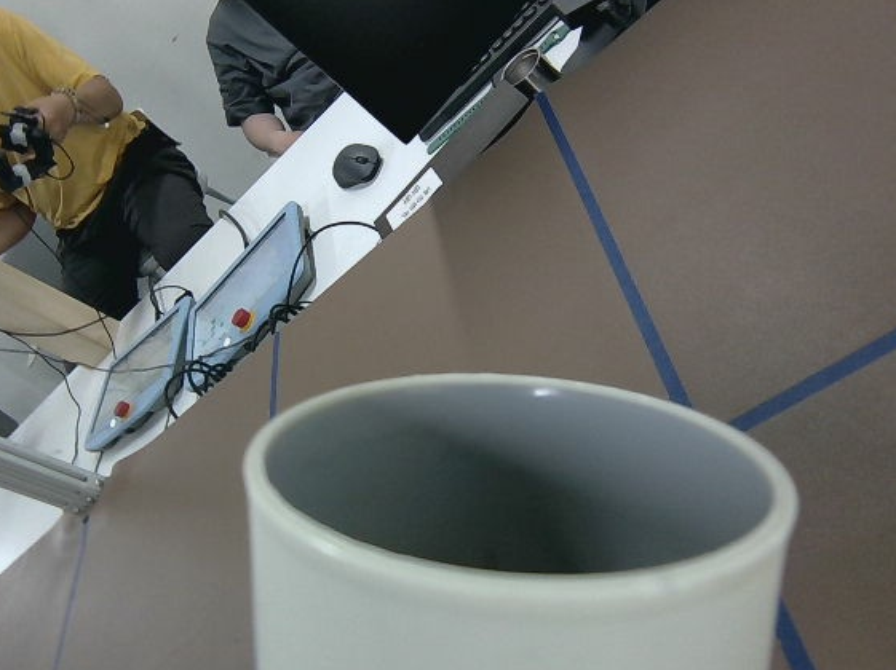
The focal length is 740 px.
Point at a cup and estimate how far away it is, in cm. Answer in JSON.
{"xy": [478, 541], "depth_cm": 15.9}
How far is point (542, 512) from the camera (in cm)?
15.5
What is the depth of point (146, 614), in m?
0.766
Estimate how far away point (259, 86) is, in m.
1.915
